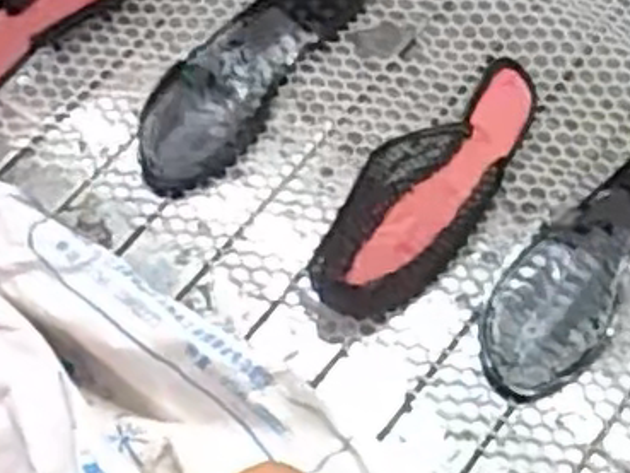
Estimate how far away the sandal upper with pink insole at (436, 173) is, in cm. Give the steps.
Edge pixels: (514, 61), (339, 315)
True span ≈ 23.4 cm
Span in pixels = √((514 - 339)² + (315 - 61)²) = 308 px
Focal length ≈ 1060 px
Depth = focal length · true span / span in pixels = 1060 · 23.4 / 308 = 80.5 cm
